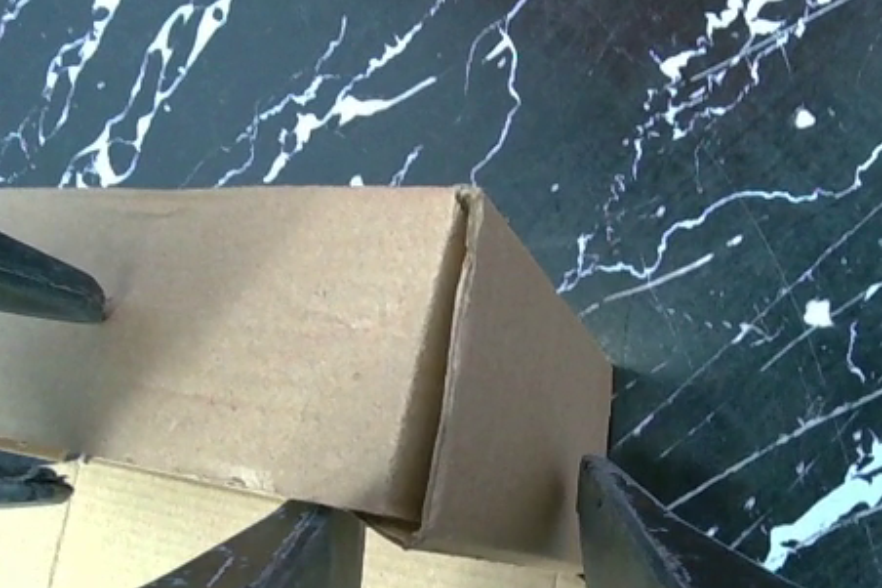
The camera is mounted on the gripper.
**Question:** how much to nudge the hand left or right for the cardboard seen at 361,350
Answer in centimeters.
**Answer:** Left: 1.6 cm.

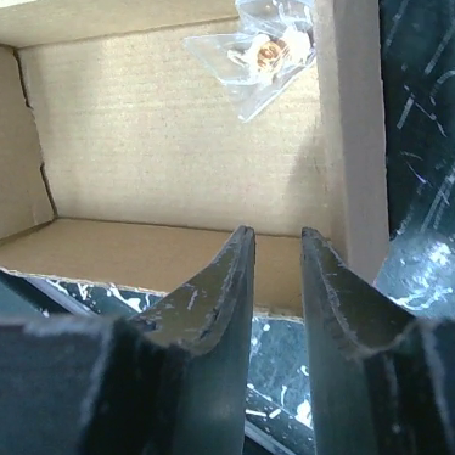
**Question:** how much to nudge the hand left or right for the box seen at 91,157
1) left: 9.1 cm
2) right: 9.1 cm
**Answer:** 1)

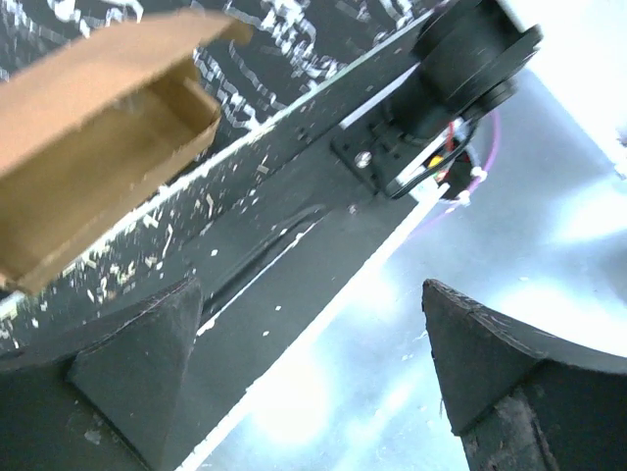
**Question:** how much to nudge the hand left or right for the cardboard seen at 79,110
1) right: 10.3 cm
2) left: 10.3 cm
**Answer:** 2)

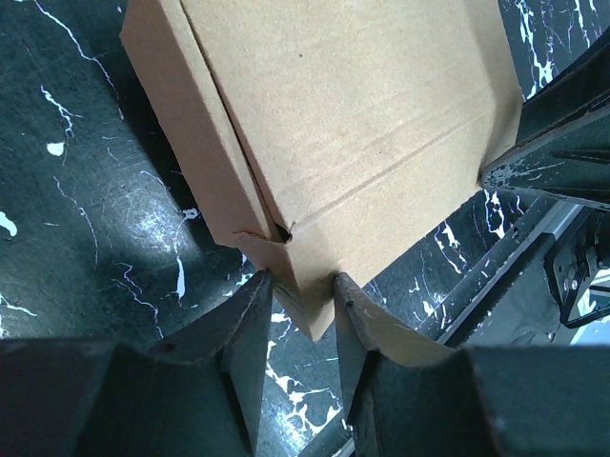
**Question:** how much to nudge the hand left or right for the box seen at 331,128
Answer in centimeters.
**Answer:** Right: 1.1 cm.

